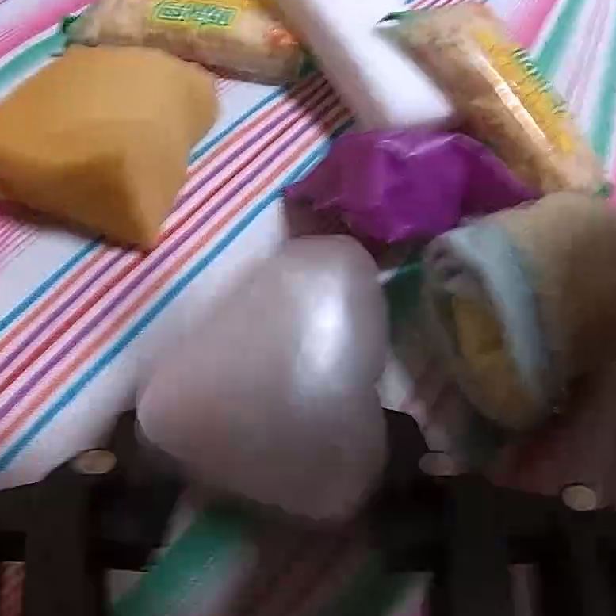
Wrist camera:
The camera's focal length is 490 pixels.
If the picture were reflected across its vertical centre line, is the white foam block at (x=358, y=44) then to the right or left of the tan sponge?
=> Left
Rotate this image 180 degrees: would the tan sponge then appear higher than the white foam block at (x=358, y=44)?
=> Yes
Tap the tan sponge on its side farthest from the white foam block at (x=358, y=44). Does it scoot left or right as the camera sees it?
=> Right
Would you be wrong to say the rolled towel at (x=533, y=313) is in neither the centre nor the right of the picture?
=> Yes
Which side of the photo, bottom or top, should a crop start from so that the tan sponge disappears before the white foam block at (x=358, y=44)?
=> Bottom
